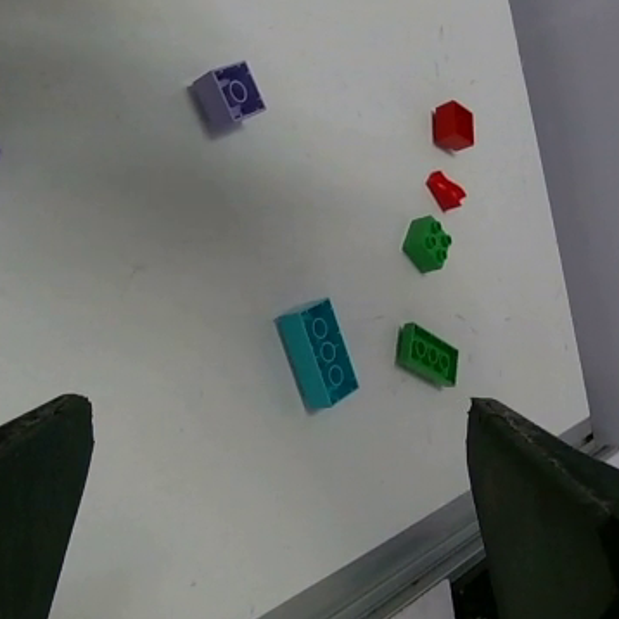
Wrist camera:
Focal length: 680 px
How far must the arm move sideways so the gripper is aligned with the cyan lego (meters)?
Something like 0.015m right.
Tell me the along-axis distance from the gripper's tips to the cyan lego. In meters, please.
0.181m more.
